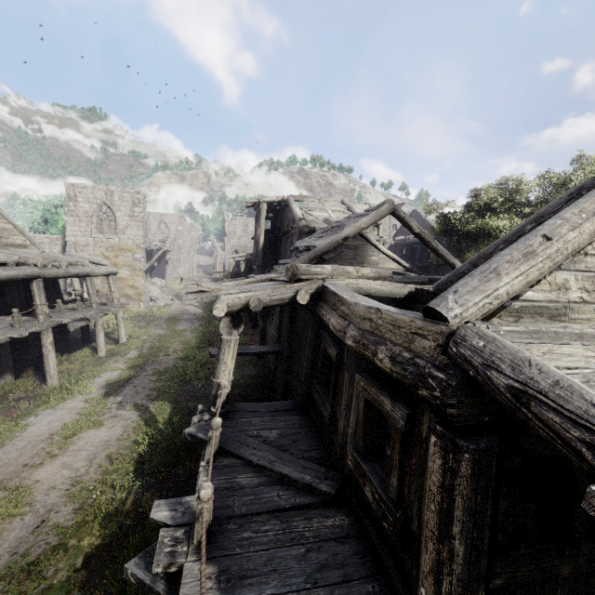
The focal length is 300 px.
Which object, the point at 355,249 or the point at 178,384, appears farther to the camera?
the point at 355,249

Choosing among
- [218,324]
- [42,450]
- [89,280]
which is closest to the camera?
[42,450]

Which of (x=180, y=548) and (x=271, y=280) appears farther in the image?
(x=271, y=280)

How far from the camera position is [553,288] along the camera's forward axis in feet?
10.5

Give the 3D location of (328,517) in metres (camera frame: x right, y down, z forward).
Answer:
(0.45, 3.16, 4.28)

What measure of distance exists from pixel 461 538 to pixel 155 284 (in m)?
46.2

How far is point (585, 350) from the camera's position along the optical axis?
287 cm

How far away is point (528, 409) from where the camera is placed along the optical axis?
1985mm

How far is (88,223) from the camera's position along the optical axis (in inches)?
1040

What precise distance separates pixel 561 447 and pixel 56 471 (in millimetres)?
10236

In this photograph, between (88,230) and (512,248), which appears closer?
(512,248)

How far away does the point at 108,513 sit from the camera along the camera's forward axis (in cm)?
650

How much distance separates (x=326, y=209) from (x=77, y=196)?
2175 centimetres

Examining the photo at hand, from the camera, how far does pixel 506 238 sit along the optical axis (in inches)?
215

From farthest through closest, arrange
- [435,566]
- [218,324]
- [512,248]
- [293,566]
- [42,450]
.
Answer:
[218,324] → [42,450] → [293,566] → [512,248] → [435,566]

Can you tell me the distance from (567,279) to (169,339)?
20.8 meters

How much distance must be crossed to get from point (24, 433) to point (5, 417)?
2260 millimetres

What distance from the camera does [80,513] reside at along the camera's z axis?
639 centimetres

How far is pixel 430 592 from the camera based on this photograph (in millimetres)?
2590

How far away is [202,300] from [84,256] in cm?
1592

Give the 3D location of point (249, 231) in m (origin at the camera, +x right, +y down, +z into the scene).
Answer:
(-8.69, -12.06, 53.97)

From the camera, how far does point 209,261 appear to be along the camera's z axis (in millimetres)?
74750

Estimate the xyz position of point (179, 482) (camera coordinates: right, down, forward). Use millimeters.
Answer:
(-2997, 4727, 7582)
